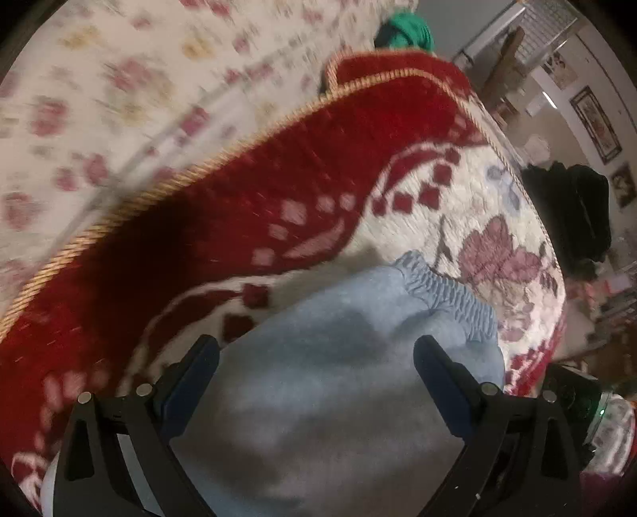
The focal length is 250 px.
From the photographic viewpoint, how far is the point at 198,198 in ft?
0.591

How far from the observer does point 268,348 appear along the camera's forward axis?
0.132 m

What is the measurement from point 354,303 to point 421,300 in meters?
0.055

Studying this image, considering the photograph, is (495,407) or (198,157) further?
(198,157)

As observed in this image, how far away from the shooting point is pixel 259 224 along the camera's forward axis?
20.8cm

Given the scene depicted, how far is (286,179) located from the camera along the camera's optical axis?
0.737ft

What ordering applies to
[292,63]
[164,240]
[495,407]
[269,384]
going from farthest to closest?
[292,63] → [164,240] → [269,384] → [495,407]

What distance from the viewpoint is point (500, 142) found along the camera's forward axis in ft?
1.048

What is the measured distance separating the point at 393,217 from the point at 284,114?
15.9 cm

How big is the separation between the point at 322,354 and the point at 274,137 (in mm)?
199

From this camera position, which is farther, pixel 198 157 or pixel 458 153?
pixel 458 153

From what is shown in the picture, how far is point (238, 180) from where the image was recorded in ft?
0.662

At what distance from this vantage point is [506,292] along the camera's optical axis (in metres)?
0.241

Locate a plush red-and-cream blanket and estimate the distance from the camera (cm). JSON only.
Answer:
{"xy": [398, 99], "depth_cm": 22.3}

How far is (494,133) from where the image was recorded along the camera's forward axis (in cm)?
32.3

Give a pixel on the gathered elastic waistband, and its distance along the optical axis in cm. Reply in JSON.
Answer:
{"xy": [442, 290], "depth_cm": 17.9}

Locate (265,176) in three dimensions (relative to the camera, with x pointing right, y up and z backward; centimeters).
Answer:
(-4.9, 8.5, -21.5)

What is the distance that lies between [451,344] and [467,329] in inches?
1.03

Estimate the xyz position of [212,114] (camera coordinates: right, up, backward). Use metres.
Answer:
(-0.086, 0.125, -0.158)
